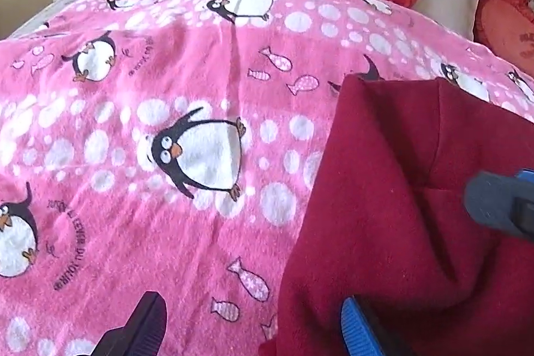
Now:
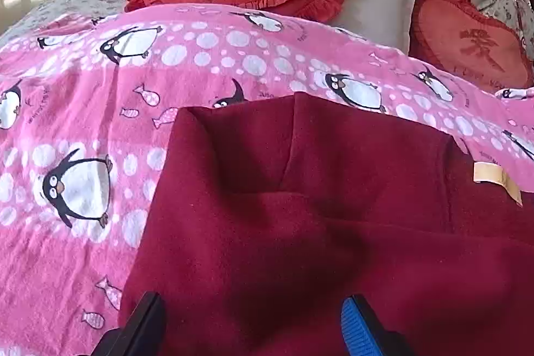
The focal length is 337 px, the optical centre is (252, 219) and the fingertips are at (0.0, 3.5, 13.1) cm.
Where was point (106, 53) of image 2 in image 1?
[217, 11]
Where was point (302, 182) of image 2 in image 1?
[452, 168]
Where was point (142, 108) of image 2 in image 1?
[272, 71]
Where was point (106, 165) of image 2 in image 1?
[237, 129]
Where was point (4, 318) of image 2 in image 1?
[103, 308]
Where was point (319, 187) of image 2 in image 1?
[466, 176]
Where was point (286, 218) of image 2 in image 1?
[450, 205]
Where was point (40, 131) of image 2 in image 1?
[146, 84]
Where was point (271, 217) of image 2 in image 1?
[438, 204]
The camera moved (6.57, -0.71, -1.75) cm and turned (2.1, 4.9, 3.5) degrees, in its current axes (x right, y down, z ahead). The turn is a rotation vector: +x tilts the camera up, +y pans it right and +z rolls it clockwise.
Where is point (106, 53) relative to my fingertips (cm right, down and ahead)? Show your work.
Match in image 1: (217, 11)
Lens distortion: too large to triangulate
Estimated depth ≈ 23.3 cm
Right of the camera ≈ -11.9 cm
Down from the camera ≈ -13.6 cm
Offset = (right, down, depth) − fingertips = (-11.9, -13.6, 23.3) − (0.0, 3.5, 13.1) = (-11.9, -17.1, 10.2) cm
Would closing now pinch that exact spot? no
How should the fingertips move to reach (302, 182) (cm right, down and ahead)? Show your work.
Match in image 1: (452, 168)
Lens distortion: too large to triangulate
Estimated depth ≈ 18.6 cm
Right of the camera = (x − centre x) × depth ÷ focal length = (302 − 252) × 18.6 ÷ 337 = 2.8 cm
Down from the camera = (y − centre y) × depth ÷ focal length = (182 − 219) × 18.6 ÷ 337 = -2.0 cm
Offset = (right, down, depth) − fingertips = (2.8, -2.0, 18.6) − (0.0, 3.5, 13.1) = (2.8, -5.5, 5.5) cm
Would closing now pinch that exact spot? no
